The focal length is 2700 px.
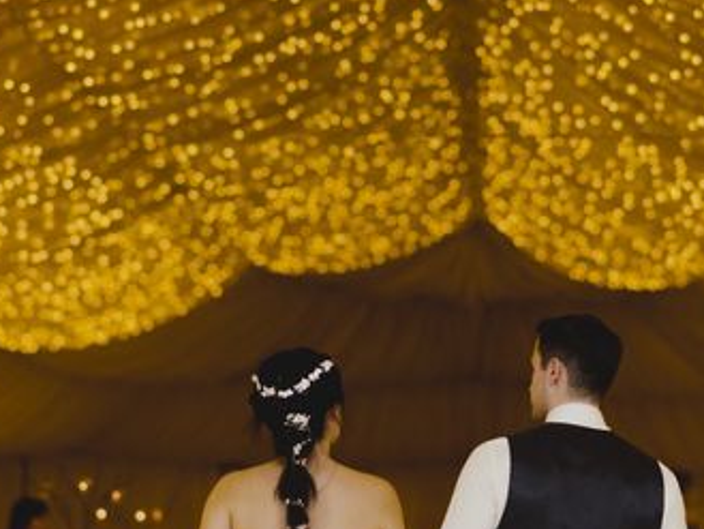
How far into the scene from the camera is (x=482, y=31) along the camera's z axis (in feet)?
43.5

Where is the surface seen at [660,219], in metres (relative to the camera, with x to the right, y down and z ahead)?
(1.72, -0.25, 15.04)

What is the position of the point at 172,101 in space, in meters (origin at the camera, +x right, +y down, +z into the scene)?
(-0.83, -0.75, 12.53)

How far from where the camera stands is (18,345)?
15792 millimetres

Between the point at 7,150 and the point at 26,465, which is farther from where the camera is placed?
the point at 26,465

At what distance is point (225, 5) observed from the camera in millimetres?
11380

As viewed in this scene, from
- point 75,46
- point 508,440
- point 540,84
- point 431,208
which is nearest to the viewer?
point 508,440

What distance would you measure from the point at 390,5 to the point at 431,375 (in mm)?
10099

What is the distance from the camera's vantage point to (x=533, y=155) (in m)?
15.1

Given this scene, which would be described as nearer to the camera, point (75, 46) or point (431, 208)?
point (75, 46)

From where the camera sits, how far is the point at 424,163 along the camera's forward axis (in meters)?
15.6

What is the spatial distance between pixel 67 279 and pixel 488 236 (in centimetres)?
467

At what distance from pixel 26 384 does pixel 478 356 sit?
4.96 meters

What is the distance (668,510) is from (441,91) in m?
9.66

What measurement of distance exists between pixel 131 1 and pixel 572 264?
6.53m

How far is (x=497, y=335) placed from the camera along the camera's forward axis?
21507 mm

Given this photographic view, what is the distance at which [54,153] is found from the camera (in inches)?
501

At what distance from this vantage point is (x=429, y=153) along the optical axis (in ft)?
50.6

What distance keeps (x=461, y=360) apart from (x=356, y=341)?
5.23 feet

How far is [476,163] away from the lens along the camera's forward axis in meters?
16.4

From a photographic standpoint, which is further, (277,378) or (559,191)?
(559,191)

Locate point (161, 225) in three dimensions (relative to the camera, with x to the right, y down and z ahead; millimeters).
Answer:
(-1018, -206, 14497)

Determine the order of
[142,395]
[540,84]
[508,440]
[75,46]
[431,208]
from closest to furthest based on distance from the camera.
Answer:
1. [508,440]
2. [75,46]
3. [540,84]
4. [431,208]
5. [142,395]
